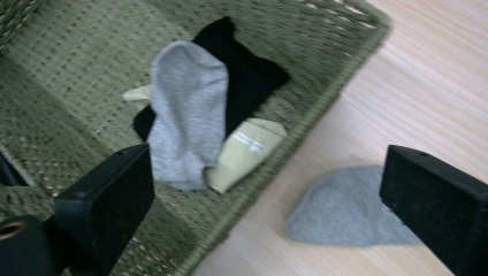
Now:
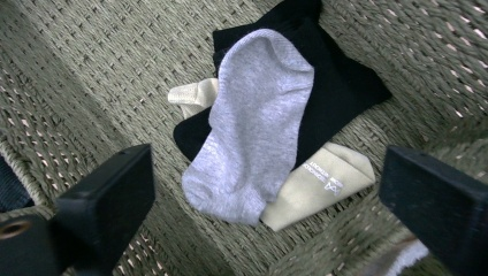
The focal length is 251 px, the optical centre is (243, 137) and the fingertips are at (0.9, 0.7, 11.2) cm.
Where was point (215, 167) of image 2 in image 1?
[165, 143]
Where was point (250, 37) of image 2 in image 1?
[171, 46]
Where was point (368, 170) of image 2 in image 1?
[282, 132]
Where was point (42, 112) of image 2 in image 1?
[35, 133]
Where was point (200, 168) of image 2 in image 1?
[153, 145]
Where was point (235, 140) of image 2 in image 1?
[171, 116]
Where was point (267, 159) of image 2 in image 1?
[201, 131]
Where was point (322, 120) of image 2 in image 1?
[242, 101]
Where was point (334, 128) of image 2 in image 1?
[252, 106]
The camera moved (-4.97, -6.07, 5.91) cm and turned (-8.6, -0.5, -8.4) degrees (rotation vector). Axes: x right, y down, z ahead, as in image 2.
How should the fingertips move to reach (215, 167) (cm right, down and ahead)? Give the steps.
Match in image 1: (165, 143)
Lens distortion: small
With the camera's turn undone = (165, 143) rotated by (8.6, 0.5, 8.4) degrees = (169, 94)
Disparity in y = 94 - 167 = -73 px
Pixels from centre = 94 - 137 = -43 px
Depth = (focal length * move down - pixels from centre * move ahead) / disparity = (251 * (-6.07) - (-43) * 5.91) / (-73) = (-1523.57 - (-254.13)) / (-73) = -1269.44 / (-73) = 17.4 cm
Right of the camera = (x - centre x) * depth / focal length = (215 - 243) * 17.4 / 251 = -1.9 cm
Down from the camera = (y - centre y) * depth / focal length = (167 - 137) * 17.4 / 251 = 2.1 cm
Offset = (right, down, depth) - fingertips = (-1.9, 2.1, 17.4) - (0.9, 0.7, 11.2) = (-2.8, 1.4, 6.2) cm
Between the fingers? no
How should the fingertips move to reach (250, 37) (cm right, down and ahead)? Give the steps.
Match in image 1: (171, 46)
Lens distortion: small
With the camera's turn undone = (171, 46) rotated by (8.6, 0.5, 8.4) degrees = (186, -9)
Disparity in x = 186 - 250 = -64 px
Pixels from centre = 186 - 243 = -57 px
Depth = (focal length * move right - pixels from centre * move ahead) / disparity = (251 * (-4.97) - (-57) * 5.91) / (-64) = (-1247.47 - (-336.87)) / (-64) = -910.6 / (-64) = 14.2 cm
Right of the camera = (x - centre x) * depth / focal length = (250 - 243) * 14.2 / 251 = 0.4 cm
Down from the camera = (y - centre y) * depth / focal length = (37 - 137) * 14.2 / 251 = -5.7 cm
Offset = (right, down, depth) - fingertips = (0.4, -5.7, 14.2) - (0.9, 0.7, 11.2) = (-0.5, -6.4, 3.0) cm
Between the fingers? no
